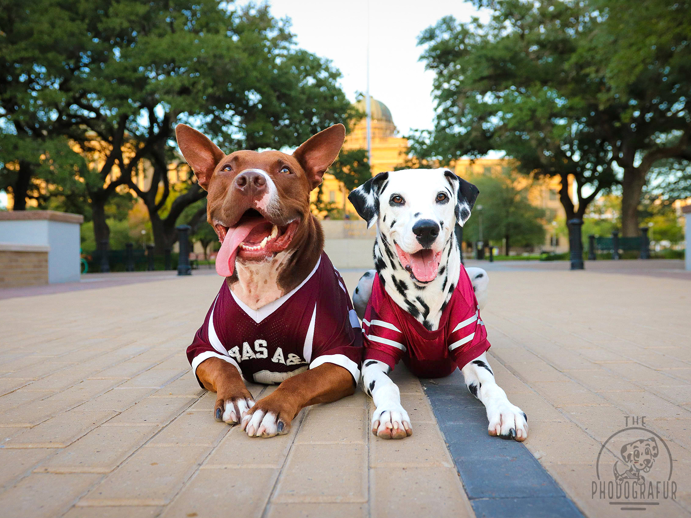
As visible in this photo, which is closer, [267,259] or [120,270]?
[267,259]

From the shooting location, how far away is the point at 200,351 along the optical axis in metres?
2.83

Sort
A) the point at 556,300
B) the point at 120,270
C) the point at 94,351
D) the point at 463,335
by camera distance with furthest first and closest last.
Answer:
the point at 120,270
the point at 556,300
the point at 94,351
the point at 463,335

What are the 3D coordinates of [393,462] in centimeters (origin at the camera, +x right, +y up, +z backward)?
(19, -79, -192)

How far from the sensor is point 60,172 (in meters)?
18.3

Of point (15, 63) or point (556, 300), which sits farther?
point (15, 63)

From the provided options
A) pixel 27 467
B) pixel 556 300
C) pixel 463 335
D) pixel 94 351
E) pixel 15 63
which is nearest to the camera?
pixel 27 467

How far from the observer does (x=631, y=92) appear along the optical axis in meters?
22.7

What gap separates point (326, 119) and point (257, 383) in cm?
2228

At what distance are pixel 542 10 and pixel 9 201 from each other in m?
29.3

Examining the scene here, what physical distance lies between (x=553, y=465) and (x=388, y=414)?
70 cm

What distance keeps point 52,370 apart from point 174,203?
2146cm

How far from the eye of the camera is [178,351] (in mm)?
4230

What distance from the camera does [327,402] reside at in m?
2.66

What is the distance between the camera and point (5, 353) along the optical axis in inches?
165

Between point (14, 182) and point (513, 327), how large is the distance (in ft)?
77.0

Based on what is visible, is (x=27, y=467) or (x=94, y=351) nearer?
(x=27, y=467)

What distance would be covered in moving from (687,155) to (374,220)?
27.6m

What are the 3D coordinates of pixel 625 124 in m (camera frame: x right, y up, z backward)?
(14.03, 6.73, -24.66)

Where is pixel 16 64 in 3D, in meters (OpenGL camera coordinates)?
(-12.37, 7.32, -18.50)

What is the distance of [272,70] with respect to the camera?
21234mm

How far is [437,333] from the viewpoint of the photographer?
2.76 metres

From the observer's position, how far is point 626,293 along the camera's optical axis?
336 inches
